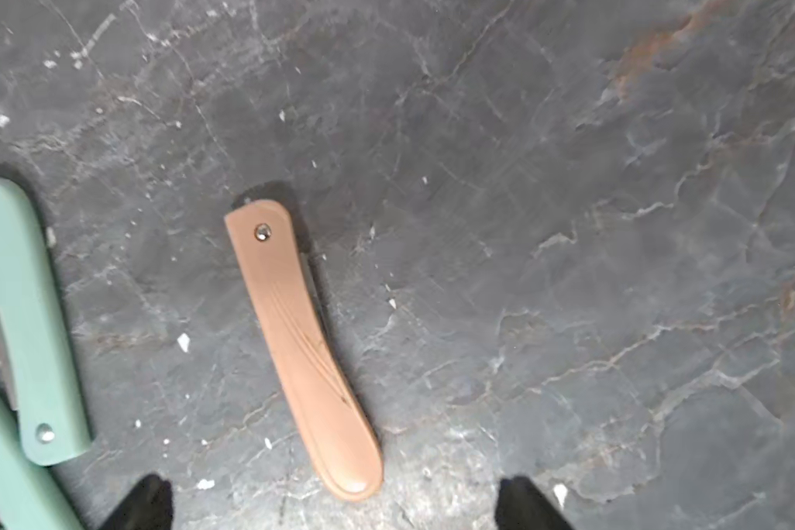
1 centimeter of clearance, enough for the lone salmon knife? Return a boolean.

False

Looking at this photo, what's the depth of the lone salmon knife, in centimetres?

17.4 centimeters

